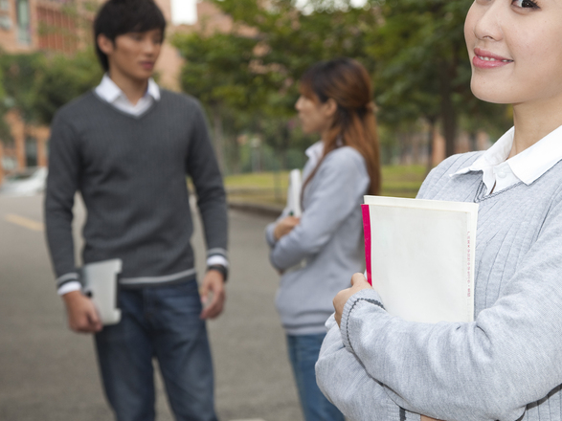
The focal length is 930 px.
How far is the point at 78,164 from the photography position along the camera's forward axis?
3581 mm

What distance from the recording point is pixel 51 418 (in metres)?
5.48

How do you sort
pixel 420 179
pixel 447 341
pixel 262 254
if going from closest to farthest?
1. pixel 447 341
2. pixel 262 254
3. pixel 420 179

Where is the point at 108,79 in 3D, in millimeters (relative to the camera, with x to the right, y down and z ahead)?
(-670, -511, 3681)

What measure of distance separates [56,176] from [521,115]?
7.58 feet

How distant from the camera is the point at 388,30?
1358 cm

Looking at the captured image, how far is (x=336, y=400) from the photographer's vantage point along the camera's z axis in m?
1.63

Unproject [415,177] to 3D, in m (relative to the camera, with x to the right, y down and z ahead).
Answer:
(4.58, -1.12, 31.30)

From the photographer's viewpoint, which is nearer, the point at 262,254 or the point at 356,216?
the point at 356,216

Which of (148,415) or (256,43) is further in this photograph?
(256,43)

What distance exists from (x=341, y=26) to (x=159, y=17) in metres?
17.4

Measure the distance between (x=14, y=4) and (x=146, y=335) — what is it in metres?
64.9

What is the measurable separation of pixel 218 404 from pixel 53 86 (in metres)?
43.3

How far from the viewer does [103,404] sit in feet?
18.9

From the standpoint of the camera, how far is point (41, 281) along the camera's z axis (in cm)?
1135

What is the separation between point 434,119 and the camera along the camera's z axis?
29.0 m

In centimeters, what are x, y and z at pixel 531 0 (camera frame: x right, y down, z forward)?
(42, -35, 152)

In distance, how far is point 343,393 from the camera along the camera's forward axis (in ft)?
5.28

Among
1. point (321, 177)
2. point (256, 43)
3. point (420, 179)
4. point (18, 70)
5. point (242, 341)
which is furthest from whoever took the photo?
point (18, 70)

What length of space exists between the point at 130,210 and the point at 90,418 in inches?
91.4

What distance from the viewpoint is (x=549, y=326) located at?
1325 millimetres

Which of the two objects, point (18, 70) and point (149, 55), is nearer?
point (149, 55)

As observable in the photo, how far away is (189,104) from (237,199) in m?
19.1
